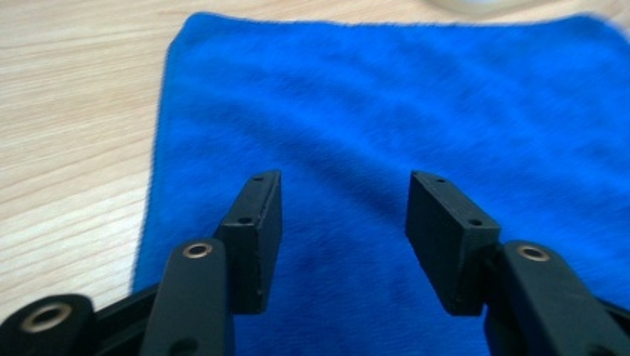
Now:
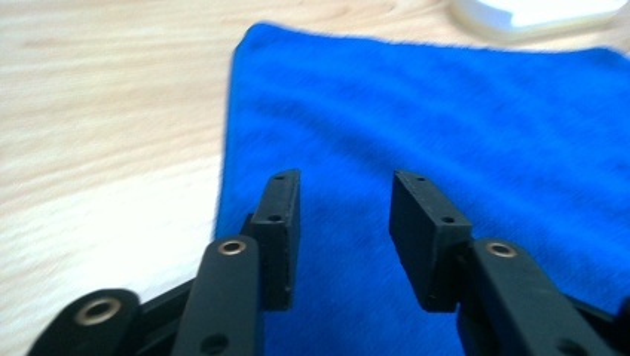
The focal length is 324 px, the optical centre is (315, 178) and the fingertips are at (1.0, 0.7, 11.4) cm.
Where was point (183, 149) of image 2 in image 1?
[106, 167]
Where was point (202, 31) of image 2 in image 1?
[135, 27]
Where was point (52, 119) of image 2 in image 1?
out of view
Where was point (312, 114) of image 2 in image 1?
[255, 117]
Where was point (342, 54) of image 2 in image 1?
[292, 43]
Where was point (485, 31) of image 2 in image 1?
[453, 5]
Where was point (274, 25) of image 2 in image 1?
[214, 15]
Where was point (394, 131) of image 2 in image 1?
[343, 130]
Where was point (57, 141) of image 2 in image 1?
out of view
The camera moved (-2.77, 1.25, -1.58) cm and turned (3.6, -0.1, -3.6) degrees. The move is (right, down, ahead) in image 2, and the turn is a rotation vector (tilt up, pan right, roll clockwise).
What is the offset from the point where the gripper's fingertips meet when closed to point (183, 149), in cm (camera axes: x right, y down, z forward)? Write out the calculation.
Same point in image 1: (106, 167)
Lens distortion: small
With the camera's turn undone = (106, 167) rotated by (-3.6, 0.1, 3.6) degrees = (108, 174)
Parallax in x = 108 - 183 = -75 px
Pixels from centre = 108 - 315 = -207 px
Depth = (focal length · move right - pixels from centre · move ahead) / parallax = (324 · (-2.77) - (-207) · (-1.58)) / (-75) = (-897.48 - 327.06) / (-75) = -1224.54 / (-75) = 16.3 cm
Right of the camera = (x - centre x) · depth / focal length = (183 - 315) · 16.3 / 324 = -6.6 cm
Down from the camera = (y - centre y) · depth / focal length = (149 - 178) · 16.3 / 324 = -1.5 cm
From the fingertips = (right, down, depth) - fingertips = (-6.6, -1.5, 16.3) - (1.0, 0.7, 11.4) = (-7.6, -2.2, 4.9) cm
If I closed now, would that point be between the fingertips? no
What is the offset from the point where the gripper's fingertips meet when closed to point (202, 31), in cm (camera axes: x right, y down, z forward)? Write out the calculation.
Same point in image 1: (135, 27)
Lens distortion: small
With the camera's turn undone = (135, 27) rotated by (-3.6, 0.1, 3.6) degrees = (150, 41)
Parallax in x = 150 - 202 = -52 px
Pixels from centre = 150 - 315 = -165 px
Depth = (focal length · move right - pixels from centre · move ahead) / parallax = (324 · (-2.77) - (-165) · (-1.58)) / (-52) = (-897.48 - 260.7) / (-52) = -1158.18 / (-52) = 22.3 cm
Right of the camera = (x - centre x) · depth / focal length = (202 - 315) · 22.3 / 324 = -7.8 cm
Down from the camera = (y - centre y) · depth / focal length = (31 - 178) · 22.3 / 324 = -10.1 cm
From the fingertips = (right, down, depth) - fingertips = (-7.8, -10.1, 22.3) - (1.0, 0.7, 11.4) = (-8.8, -10.8, 10.9) cm
If I closed now, would that point be between the fingertips? no
